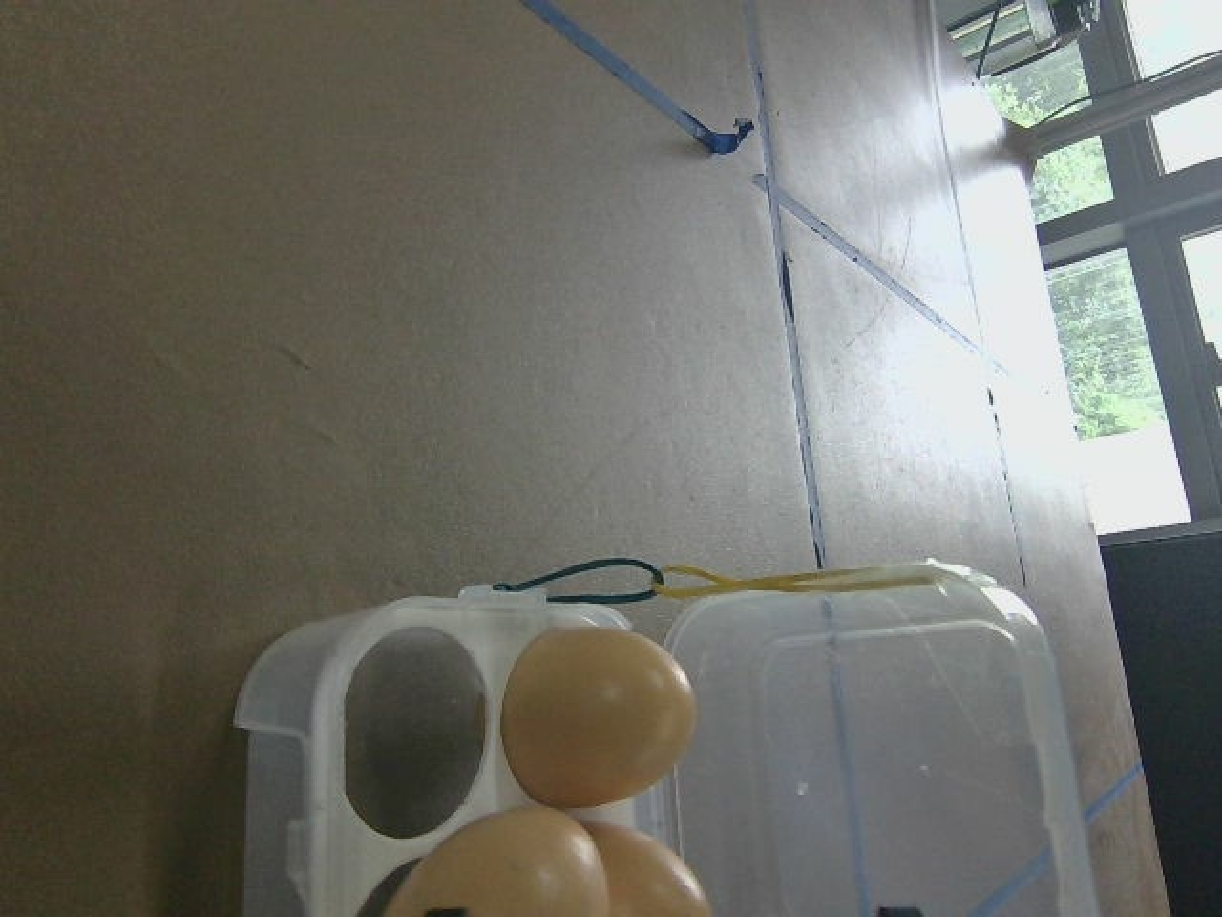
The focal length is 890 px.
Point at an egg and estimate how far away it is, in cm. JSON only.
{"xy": [600, 705], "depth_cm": 20.1}
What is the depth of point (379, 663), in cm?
21.1
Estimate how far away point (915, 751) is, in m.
0.219
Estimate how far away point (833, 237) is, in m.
0.550
